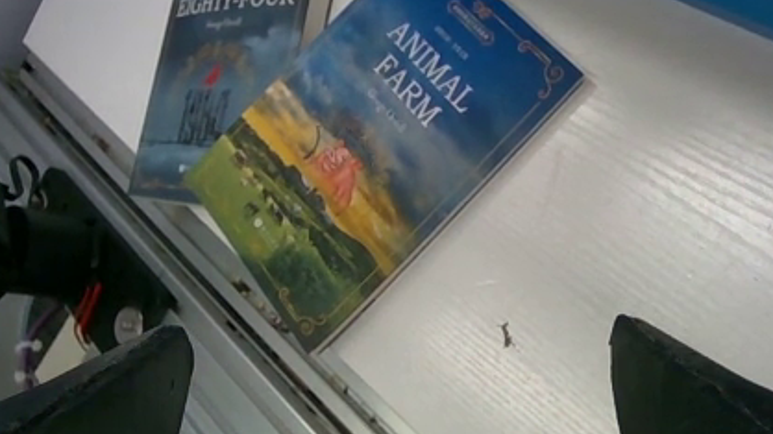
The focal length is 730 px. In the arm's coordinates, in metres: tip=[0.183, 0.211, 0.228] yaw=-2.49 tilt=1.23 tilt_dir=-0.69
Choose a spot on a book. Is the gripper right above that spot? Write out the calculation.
Book: at (429, 82)
Going straight down, the gripper lands at: (670, 397)
Gap right in the picture ≈ -0.103 m
Gap up in the picture ≈ 0.172 m
Picture right, in the arm's axes = (cos(yaw), sin(yaw)) = (cos(-2.49), sin(-2.49)) = (-0.795, -0.606)
Picture up, in the arm's axes = (-sin(yaw), cos(yaw)) = (0.606, -0.795)
Move = gap right × picture right + gap up × picture up = -0.103 × (-0.795, -0.606) + 0.172 × (0.606, -0.795) = (0.186, -0.074) m
New position = tip + move = (0.183, 0.211) + (0.186, -0.074) = (0.369, 0.137) m
Length of the move = √(0.186² + (-0.074)²) = 0.200 m
Lined up (within 0.02 m)? 0.200 ≥ 0.02, so no
